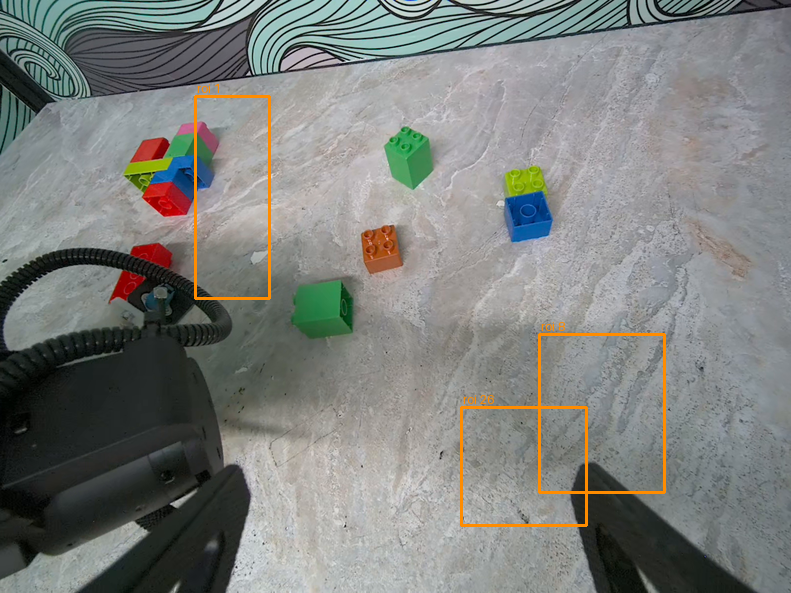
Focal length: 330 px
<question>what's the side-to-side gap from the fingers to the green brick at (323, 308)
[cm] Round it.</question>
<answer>7cm to the left.</answer>
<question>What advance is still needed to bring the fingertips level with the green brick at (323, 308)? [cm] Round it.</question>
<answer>About 17cm.</answer>
